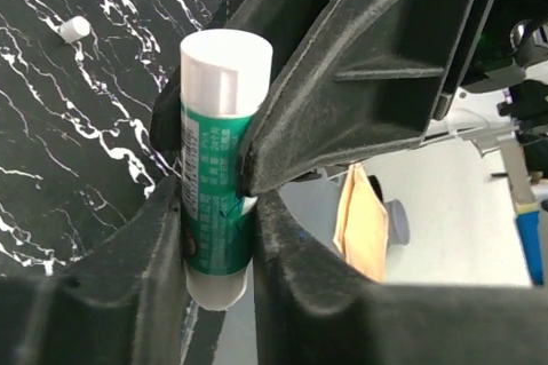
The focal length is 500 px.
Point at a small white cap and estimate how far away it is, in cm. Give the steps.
Location: (227, 56)
Edge pixels: (181, 72), (270, 72)
Span in pixels = 270 − 181 = 89 px
Physical span ≈ 1.9 cm
Distance from the camera = focal length × physical span ÷ span in pixels = 500 × 1.9 ÷ 89 = 10.7 cm
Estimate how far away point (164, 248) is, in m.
0.094
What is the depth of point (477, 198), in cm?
285.9
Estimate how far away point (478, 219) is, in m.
2.757
